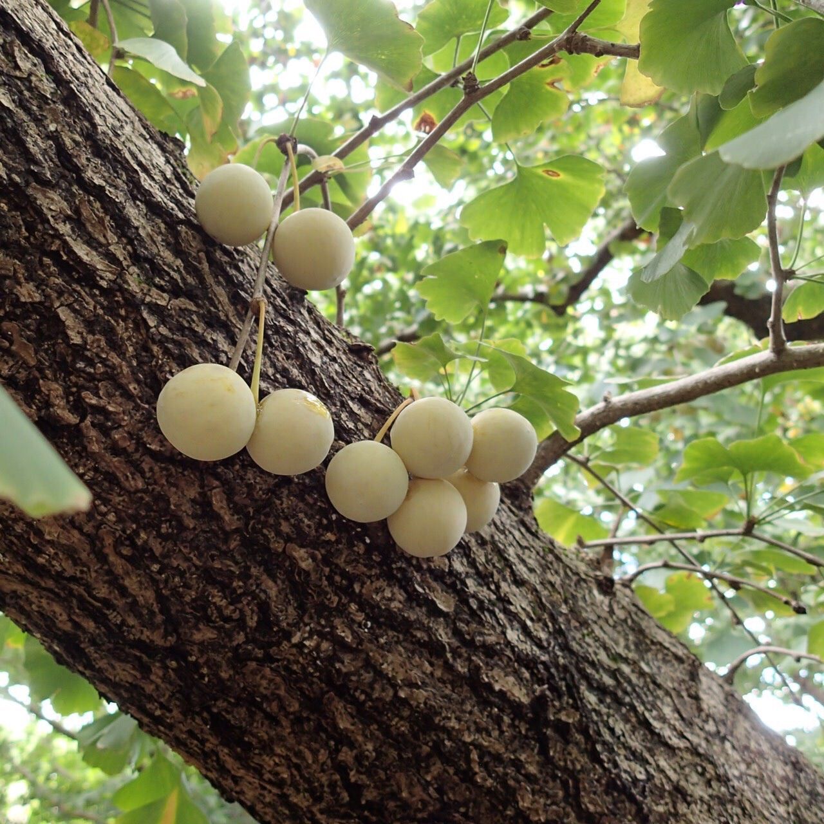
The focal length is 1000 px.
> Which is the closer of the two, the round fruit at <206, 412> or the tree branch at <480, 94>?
The round fruit.
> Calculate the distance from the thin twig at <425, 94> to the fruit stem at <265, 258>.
4.2 inches.
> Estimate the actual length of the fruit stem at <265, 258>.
2.6 inches.
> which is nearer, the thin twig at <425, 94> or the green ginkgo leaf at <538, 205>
The thin twig.
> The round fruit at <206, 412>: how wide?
1.0 inches.
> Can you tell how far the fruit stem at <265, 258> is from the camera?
11.2 inches.
